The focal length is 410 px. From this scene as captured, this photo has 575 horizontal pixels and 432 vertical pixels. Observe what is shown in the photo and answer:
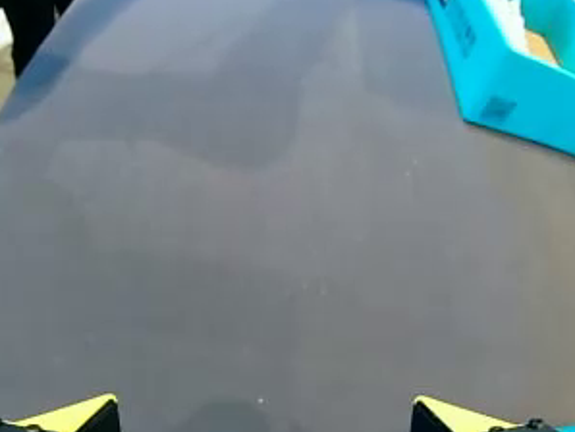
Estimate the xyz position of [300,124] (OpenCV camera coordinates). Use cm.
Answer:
(1.6, -11.0, 48.1)

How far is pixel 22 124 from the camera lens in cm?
44.1

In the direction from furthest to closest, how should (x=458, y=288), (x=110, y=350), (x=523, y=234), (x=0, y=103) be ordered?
(x=0, y=103) → (x=523, y=234) → (x=458, y=288) → (x=110, y=350)

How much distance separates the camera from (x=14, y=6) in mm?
805

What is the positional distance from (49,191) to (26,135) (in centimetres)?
10.6

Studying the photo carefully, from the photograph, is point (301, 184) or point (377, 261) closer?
point (377, 261)

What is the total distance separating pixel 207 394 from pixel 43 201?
275 mm

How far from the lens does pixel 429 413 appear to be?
0.337 feet

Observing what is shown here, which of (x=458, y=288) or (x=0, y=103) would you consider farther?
(x=0, y=103)

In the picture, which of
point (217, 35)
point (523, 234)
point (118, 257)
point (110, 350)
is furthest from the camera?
point (217, 35)

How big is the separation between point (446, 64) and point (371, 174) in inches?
11.34

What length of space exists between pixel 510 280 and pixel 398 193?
16.6cm

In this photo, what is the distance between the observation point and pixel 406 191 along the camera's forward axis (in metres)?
0.452

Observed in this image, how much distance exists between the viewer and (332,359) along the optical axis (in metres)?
0.351

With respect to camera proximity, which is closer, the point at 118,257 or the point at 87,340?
the point at 87,340

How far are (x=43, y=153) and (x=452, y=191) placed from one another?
0.493 metres

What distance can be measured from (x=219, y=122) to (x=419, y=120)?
26.0 cm

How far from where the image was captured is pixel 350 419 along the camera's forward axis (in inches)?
12.81

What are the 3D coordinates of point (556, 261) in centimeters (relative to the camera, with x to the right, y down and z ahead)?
(34.6, 4.9, 43.7)

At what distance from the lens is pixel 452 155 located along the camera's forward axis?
0.491m

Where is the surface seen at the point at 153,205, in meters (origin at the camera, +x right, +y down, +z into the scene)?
(-0.138, -0.013, 0.405)

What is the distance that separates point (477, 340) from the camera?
375mm

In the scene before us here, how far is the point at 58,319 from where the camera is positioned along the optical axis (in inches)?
13.17
